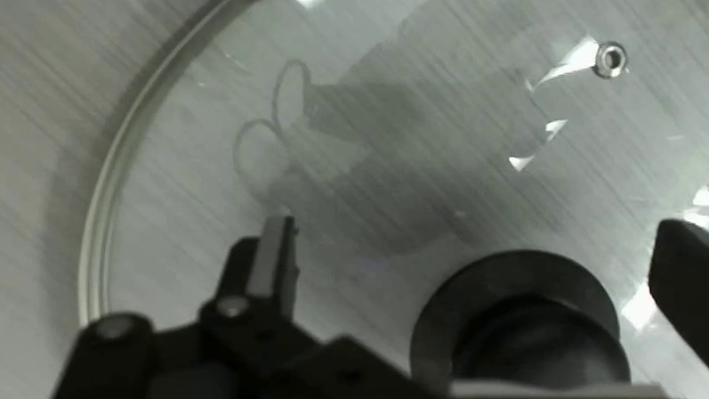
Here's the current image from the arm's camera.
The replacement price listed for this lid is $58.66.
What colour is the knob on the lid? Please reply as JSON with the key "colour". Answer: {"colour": "black"}
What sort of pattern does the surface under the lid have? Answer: Fine diagonal streaks
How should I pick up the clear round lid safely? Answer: Lift it gently by the knob in the middle and avoid knocking its rim.
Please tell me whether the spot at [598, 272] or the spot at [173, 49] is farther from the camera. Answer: The spot at [598, 272] is further.
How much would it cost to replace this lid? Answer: Replacing the lid would cost $58.66.
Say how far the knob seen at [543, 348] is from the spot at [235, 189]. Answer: 4.0 inches
